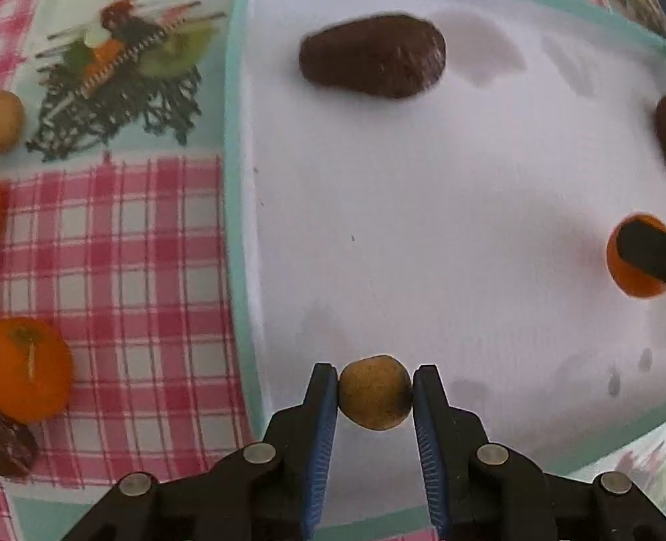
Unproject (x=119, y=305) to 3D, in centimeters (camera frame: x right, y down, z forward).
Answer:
(-7.9, 1.3, 13.6)

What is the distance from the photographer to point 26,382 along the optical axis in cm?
9.8

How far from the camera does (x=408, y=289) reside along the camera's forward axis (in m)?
0.15

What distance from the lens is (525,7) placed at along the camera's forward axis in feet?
0.58

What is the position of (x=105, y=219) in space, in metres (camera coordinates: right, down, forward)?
(-0.087, -0.019, 0.139)

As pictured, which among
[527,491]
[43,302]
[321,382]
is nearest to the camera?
[527,491]

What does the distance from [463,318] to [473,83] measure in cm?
11.1

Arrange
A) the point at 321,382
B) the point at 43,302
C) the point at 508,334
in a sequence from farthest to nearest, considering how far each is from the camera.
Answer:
the point at 508,334 → the point at 43,302 → the point at 321,382

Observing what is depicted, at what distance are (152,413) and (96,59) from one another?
152mm

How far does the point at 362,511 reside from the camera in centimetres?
13.9

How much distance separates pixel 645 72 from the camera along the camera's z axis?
210 mm

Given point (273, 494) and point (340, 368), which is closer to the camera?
point (273, 494)

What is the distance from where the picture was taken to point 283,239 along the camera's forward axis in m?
0.15

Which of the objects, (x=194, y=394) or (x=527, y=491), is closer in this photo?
(x=527, y=491)

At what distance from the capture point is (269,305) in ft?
0.47

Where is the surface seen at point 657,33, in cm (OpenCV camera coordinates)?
(27.5, -20.8, 22.6)

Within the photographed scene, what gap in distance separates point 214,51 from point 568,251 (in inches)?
7.35

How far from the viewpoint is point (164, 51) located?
0.15m

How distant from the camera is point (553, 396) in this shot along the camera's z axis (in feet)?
0.53

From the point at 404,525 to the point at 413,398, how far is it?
0.05 metres

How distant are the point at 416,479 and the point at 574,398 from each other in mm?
86

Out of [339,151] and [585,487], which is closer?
[585,487]

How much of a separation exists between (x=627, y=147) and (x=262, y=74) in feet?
0.69
